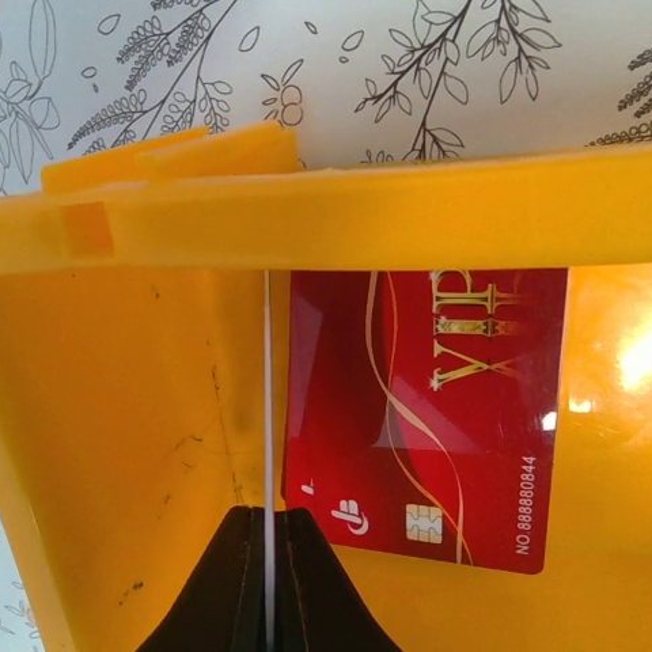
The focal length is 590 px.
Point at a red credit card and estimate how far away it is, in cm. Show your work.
Pixel: (424, 349)
Opposite edges: (289, 403), (554, 422)
Size in the image = √((554 - 289)² + (422 - 403)²) = 266 px
True size ≈ 5.8 cm
Distance = focal length × true size / size in the image = 590 × 5.8 / 266 = 12.9 cm
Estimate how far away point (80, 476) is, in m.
0.11
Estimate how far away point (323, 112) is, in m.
0.13
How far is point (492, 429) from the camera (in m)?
0.13
